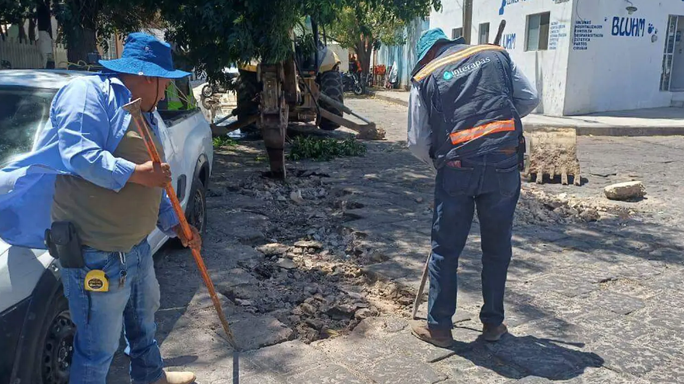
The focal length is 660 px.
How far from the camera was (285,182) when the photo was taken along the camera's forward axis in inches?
335

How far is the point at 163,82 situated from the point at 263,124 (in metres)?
5.64

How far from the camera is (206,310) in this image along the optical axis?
4.38 m

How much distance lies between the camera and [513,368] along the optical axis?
12.1 ft

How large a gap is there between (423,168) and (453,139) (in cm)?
596

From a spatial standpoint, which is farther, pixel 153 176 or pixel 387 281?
pixel 387 281

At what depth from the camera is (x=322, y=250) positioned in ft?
19.1

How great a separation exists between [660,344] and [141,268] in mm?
3054

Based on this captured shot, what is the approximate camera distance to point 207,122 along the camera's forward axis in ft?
20.9

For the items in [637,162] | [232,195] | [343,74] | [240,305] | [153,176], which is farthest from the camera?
[343,74]

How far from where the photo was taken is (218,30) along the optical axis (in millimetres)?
7505

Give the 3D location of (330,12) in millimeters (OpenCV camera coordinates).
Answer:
(-140, -2179, 7954)

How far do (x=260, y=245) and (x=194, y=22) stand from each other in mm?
3308

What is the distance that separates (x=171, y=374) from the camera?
3324 millimetres

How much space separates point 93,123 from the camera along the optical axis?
7.83 ft

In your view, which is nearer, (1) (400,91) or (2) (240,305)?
(2) (240,305)

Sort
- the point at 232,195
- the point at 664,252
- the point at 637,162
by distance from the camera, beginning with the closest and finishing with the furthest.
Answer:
1. the point at 664,252
2. the point at 232,195
3. the point at 637,162

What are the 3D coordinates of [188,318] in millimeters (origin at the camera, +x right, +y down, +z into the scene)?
(-998, 825, 4215)

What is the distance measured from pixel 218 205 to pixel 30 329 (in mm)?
4575

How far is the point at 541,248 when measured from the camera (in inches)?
232

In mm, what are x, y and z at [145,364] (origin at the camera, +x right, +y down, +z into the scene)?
(-958, 842, 3150)

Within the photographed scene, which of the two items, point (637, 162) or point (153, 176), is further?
point (637, 162)

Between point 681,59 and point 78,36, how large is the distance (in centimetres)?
1666
